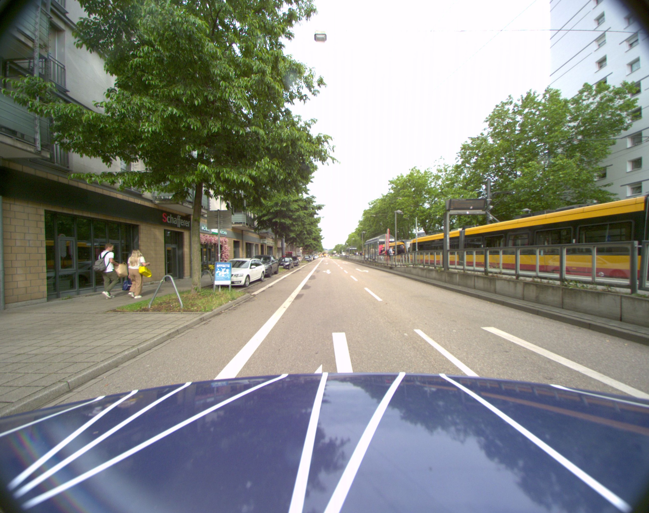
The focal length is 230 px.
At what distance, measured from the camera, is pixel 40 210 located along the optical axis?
7157mm

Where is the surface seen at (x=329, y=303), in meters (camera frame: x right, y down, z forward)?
(0.13, 1.56, 7.96)

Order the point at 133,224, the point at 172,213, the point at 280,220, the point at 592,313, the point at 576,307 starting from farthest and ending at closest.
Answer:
the point at 280,220 > the point at 172,213 > the point at 133,224 > the point at 576,307 > the point at 592,313

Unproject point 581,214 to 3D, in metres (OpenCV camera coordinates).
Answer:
(11.20, -1.93, 9.97)

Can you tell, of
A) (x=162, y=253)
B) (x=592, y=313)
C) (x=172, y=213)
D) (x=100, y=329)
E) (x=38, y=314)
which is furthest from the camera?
(x=172, y=213)

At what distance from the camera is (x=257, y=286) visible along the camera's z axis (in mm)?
13092

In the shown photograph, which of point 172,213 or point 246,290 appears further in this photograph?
point 172,213

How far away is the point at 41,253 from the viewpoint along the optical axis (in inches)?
282

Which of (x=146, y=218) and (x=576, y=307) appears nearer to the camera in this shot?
(x=576, y=307)

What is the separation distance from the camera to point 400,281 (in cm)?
1299

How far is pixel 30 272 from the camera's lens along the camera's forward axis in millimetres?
6911

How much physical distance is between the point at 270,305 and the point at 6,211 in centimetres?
779

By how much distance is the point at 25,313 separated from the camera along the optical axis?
255 inches

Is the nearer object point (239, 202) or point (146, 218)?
point (239, 202)

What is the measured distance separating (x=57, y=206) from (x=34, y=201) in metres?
0.61

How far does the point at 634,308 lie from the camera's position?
12.8 ft

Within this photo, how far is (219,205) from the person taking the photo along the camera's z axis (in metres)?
19.4

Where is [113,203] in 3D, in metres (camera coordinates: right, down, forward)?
(-8.79, -2.30, 9.42)

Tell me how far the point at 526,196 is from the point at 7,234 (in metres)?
37.6

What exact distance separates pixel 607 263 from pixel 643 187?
29.1 metres

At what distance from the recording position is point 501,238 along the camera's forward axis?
1779 centimetres

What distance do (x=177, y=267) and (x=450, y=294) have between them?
1512cm

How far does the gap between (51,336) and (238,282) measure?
6.61 meters
